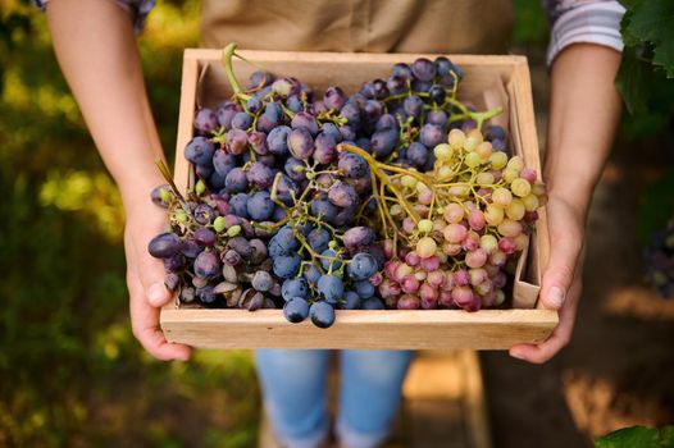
[INFO] the wooden crate at (372, 323) depth estimate: 949 millimetres
[INFO] the wooden plank of crate bottom at (360, 330) range from camera: 964 millimetres
[INFO] distance camera to the point at (406, 195): 975 millimetres
[INFO] direct distance the wooden crate at (372, 323)–the wooden plank of crate bottom at (360, 330): 19 millimetres
[INFO] depth of the point at (151, 329): 1045 millimetres
[INFO] viewer distance to the point at (300, 293): 932 millimetres
[INFO] range to the point at (499, 255): 957 millimetres
